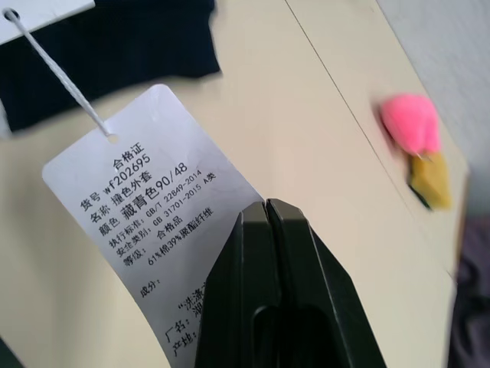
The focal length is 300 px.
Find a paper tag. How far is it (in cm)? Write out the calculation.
Pixel: (158, 197)
Edges: (113, 267), (243, 178)
Size in the image = √((243 − 113)² + (267 − 178)²) = 158 px
Actual size ≈ 5.1 cm
Depth = focal length × actual size ÷ size in the image = 300 × 5.1 ÷ 158 = 9.7 cm
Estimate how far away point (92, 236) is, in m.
0.098
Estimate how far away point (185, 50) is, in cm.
24.1
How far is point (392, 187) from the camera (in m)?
0.395
